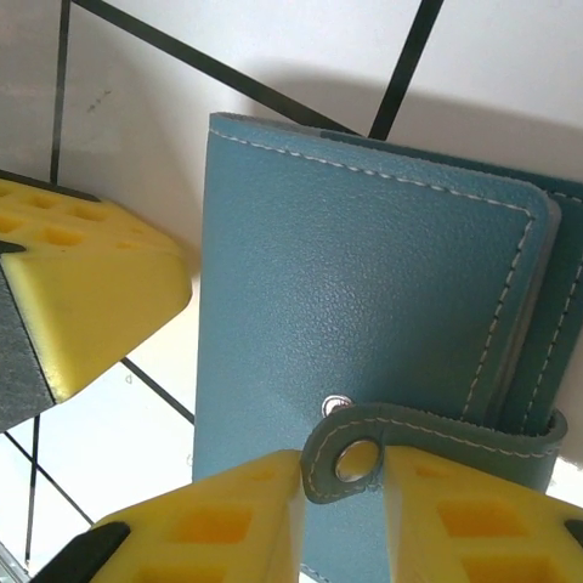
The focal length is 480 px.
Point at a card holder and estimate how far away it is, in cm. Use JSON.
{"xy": [384, 276], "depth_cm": 8.6}
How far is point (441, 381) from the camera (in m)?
0.086
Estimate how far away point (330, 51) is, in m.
0.095
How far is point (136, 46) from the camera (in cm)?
12.1
